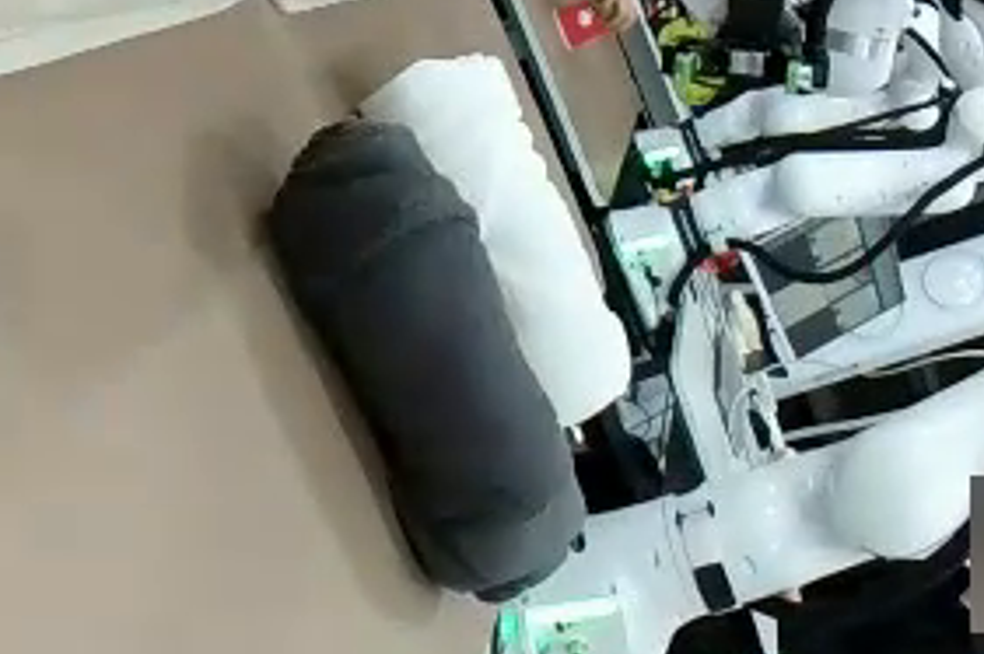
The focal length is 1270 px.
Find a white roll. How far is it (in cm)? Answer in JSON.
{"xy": [463, 110], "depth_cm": 64.6}
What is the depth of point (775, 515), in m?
0.995
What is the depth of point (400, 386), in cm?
50.6
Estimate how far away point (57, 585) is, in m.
0.319
